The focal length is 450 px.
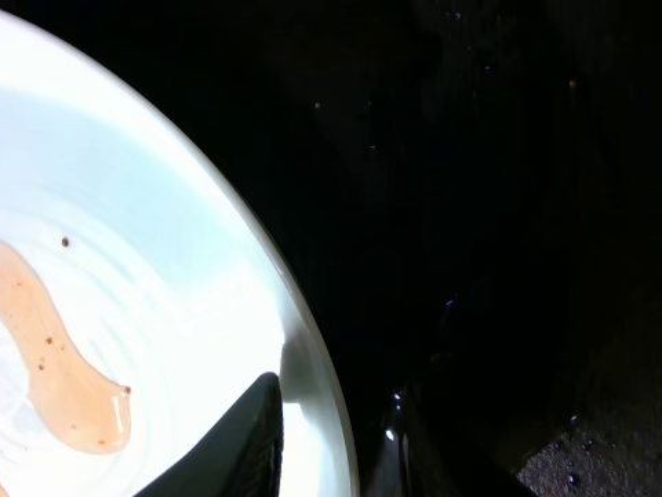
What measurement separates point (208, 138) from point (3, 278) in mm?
69

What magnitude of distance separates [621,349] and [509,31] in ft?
0.211

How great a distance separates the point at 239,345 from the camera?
102 mm

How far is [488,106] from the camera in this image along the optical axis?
0.080 meters

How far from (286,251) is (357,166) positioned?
2.4 centimetres

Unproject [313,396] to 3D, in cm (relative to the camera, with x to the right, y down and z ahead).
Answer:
(-0.4, 3.3, 10.0)

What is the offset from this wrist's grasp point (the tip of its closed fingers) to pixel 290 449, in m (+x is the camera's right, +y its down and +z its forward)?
(-0.011, 0.013, 0.012)

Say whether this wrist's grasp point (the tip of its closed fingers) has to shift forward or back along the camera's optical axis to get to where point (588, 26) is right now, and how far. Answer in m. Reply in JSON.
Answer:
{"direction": "back", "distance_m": 0.021}

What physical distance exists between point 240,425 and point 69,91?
0.258 feet

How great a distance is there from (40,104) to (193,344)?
0.208 feet

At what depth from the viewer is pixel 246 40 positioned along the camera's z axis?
0.087 meters

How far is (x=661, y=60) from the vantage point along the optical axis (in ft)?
0.240

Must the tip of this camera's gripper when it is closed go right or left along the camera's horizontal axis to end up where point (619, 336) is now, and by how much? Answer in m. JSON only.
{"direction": "right", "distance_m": 0.056}

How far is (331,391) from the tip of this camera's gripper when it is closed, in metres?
0.005

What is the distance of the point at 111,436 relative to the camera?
12.1cm

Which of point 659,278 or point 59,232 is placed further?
point 59,232

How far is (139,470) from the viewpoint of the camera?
121mm

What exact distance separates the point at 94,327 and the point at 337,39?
89mm

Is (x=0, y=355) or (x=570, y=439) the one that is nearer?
(x=570, y=439)

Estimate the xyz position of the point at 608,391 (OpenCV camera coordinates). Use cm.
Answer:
(5.7, 2.9, 9.0)

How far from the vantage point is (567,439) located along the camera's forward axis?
0.095 m

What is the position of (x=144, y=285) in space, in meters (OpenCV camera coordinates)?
(-0.044, 0.009, 0.105)

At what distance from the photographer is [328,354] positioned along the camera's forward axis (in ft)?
0.322

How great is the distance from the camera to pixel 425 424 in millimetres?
71
